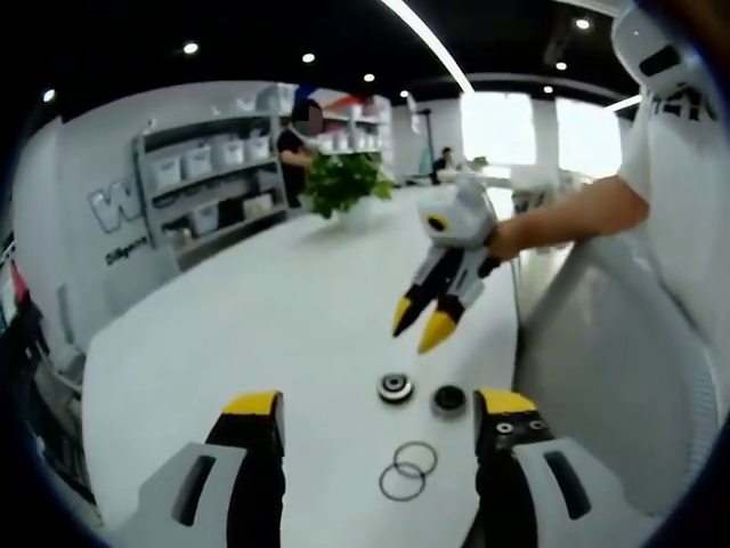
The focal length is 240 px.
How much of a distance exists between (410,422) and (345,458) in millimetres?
83

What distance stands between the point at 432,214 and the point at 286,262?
0.595 meters

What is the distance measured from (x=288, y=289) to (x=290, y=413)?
0.352 meters

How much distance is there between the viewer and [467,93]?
359.7cm

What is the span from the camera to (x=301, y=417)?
0.258 metres

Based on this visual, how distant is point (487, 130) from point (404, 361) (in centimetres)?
517.0

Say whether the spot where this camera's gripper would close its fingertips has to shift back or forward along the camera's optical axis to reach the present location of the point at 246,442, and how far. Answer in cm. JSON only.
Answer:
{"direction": "back", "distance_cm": 5.3}

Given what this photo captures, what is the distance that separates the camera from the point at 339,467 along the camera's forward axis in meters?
0.196

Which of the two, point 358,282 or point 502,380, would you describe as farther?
point 358,282

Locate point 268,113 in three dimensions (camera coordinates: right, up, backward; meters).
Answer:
(-1.071, 1.717, -1.887)

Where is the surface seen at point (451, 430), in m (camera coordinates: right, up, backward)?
(0.086, -0.164, -0.220)

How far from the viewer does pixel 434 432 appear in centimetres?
22.2

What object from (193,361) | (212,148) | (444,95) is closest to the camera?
(193,361)

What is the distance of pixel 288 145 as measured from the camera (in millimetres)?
1380

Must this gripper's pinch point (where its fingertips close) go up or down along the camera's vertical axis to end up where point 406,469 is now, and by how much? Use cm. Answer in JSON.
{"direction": "down", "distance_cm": 13.1}

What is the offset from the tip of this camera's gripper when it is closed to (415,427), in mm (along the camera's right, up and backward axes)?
(44, -104, -116)

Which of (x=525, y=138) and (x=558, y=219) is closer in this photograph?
(x=558, y=219)

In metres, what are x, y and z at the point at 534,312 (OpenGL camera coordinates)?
(0.257, -0.050, -0.322)

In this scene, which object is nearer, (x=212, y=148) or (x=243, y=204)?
(x=212, y=148)

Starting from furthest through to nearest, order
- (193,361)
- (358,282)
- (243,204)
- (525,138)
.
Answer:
1. (525,138)
2. (243,204)
3. (358,282)
4. (193,361)

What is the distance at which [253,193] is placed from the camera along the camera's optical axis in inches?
100.73

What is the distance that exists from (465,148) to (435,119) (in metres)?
0.948

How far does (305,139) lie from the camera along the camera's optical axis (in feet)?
4.510

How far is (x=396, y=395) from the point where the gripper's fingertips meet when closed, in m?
0.161

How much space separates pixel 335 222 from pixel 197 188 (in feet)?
6.544

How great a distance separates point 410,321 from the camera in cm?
28.8

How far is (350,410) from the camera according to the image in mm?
264
